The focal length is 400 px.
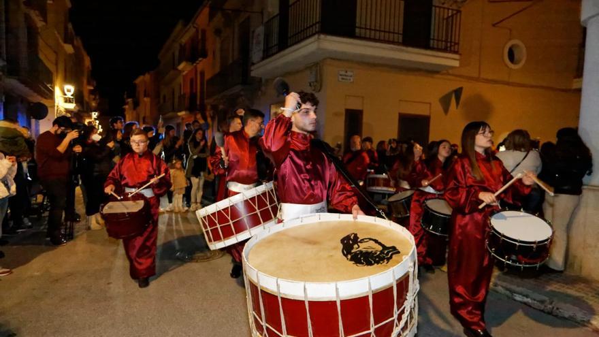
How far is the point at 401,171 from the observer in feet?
19.1

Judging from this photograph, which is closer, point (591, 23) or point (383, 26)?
point (591, 23)

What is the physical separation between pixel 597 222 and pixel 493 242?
8.00 ft

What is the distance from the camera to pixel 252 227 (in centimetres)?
402

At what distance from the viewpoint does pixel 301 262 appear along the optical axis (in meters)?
2.12

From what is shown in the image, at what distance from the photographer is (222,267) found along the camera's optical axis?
5363 mm

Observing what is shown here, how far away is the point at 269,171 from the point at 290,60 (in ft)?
25.8

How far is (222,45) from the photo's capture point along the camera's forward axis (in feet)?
67.8

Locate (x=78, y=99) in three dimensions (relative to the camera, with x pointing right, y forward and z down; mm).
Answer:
(-17307, 31375, -5387)

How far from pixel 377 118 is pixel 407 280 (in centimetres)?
1006

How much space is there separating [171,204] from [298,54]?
214 inches

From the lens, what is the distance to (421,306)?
13.7 ft

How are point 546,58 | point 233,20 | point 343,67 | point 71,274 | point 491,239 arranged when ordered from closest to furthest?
point 491,239 < point 71,274 < point 343,67 < point 546,58 < point 233,20

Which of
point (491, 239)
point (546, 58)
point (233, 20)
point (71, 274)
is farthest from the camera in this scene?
point (233, 20)

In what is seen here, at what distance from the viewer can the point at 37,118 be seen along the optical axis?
895cm

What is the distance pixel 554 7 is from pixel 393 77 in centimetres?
715

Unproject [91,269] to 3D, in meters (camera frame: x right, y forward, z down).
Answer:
(-2.68, 5.17, 1.31)

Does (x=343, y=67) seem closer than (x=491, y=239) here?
No

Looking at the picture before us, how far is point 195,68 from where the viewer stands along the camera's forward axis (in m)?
27.6

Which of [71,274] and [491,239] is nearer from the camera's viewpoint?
[491,239]

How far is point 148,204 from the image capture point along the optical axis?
4590 millimetres

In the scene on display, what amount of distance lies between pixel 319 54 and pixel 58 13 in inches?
875

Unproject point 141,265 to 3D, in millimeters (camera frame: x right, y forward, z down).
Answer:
(-1822, 4609, 1120)
